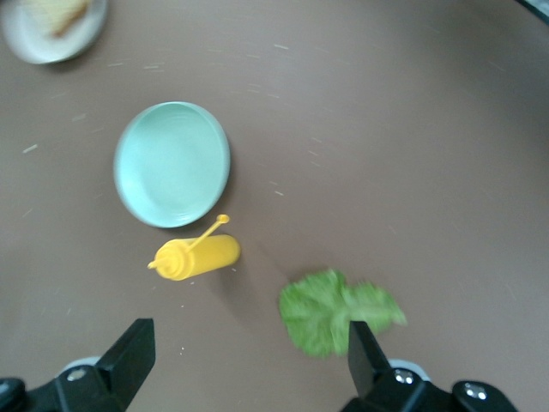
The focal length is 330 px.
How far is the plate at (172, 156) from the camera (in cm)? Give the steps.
Actual size ~ 19.7 cm
Edges: (171, 102), (171, 227)
Size in pixels = 227 - 102 = 125 px
Depth = focal length * actual size / size in pixels = 330 * 19.7 / 125 = 52.0 cm
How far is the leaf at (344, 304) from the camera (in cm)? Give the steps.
Actual size ~ 14.8 cm
Edges: (288, 333), (380, 287)
Size in pixels = sqrt((380 - 288)**2 + (333 - 287)**2) = 103 px
Depth = focal length * actual size / size in pixels = 330 * 14.8 / 103 = 47.4 cm
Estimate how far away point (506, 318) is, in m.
0.411
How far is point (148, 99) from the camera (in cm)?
56.5
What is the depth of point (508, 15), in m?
0.421
